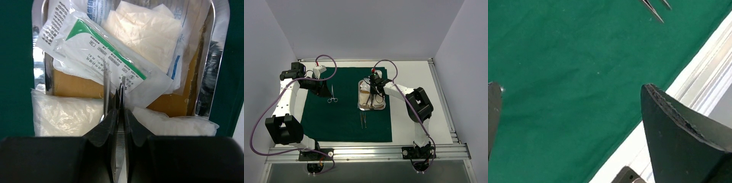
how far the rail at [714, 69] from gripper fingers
Approximately 417 millimeters.
